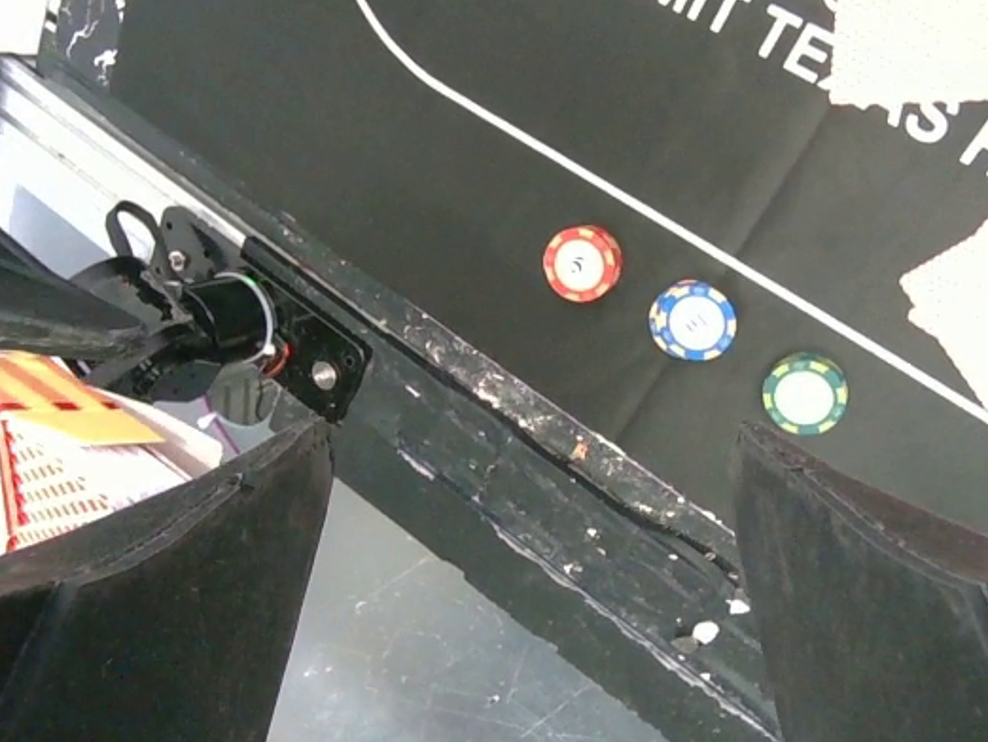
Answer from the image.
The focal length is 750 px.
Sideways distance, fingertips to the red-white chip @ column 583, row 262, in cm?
About 3 centimeters right, I think.
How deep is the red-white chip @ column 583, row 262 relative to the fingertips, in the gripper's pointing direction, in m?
Estimated 0.21 meters.
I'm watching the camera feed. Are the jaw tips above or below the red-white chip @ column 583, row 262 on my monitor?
In the picture, the jaw tips are below the red-white chip @ column 583, row 262.
